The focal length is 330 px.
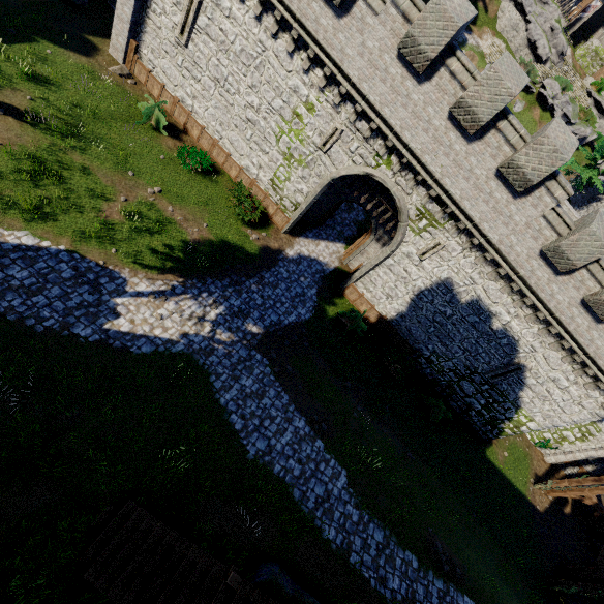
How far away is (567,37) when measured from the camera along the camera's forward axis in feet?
133

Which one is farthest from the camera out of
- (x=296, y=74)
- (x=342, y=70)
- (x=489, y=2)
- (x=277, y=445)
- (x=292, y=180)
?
(x=489, y=2)

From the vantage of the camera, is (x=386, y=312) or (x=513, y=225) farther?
(x=386, y=312)

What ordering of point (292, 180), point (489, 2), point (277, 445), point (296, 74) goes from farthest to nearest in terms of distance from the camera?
point (489, 2)
point (292, 180)
point (296, 74)
point (277, 445)

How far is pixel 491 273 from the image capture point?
16.1 metres

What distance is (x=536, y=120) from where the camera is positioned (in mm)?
36179

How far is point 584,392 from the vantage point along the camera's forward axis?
56.8 feet

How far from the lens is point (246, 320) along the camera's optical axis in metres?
15.6

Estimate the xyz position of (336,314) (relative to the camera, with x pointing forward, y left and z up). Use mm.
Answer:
(19187, -2019, -768)

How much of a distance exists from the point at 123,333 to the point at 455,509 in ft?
59.4

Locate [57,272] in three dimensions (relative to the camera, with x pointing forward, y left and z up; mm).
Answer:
(11894, 8702, 1037)

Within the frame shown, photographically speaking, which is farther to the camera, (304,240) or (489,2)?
(489,2)

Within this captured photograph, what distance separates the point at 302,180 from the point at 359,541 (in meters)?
16.6

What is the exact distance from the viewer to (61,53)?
1660cm

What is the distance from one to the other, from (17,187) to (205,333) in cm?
871

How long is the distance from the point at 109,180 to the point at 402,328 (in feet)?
56.6

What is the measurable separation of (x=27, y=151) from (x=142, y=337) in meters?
8.87

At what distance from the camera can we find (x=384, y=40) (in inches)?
508

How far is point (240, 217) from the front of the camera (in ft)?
58.8

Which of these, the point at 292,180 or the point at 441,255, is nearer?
the point at 441,255

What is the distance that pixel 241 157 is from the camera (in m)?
19.0

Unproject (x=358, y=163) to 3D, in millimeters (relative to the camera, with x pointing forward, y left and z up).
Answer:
(16256, -2753, 6711)

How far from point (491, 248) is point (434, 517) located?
41.4ft
